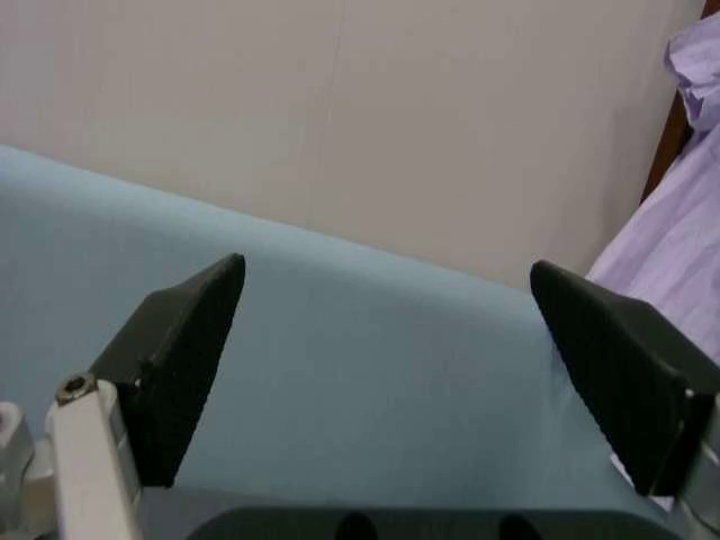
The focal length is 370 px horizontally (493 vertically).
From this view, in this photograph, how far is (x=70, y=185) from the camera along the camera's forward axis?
10.47 inches

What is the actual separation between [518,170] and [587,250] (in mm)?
255

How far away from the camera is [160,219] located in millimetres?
267

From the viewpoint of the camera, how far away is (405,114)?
0.708m

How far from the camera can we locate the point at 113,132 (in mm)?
600

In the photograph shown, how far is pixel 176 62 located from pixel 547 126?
0.733 meters

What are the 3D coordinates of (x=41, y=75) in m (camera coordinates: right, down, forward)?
(-0.495, -0.230, 0.564)

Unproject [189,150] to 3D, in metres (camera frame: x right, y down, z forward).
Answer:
(-0.294, -0.160, 0.634)

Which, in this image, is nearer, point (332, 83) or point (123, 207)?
point (123, 207)

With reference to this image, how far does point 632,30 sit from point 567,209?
0.997 ft

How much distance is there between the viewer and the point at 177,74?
0.607 metres

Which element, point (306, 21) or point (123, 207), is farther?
point (306, 21)

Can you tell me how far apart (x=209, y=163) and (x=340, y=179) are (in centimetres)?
23.8

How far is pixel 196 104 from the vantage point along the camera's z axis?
0.623 meters

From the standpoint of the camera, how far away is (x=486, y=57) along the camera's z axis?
71.9 centimetres

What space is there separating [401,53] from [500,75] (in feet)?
0.697

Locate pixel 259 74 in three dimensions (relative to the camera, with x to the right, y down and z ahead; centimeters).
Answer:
(-17.2, -26.0, 63.7)

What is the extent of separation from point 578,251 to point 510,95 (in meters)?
0.341

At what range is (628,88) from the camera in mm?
798

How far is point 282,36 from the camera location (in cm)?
63.3

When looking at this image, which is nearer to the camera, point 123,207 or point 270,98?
point 123,207
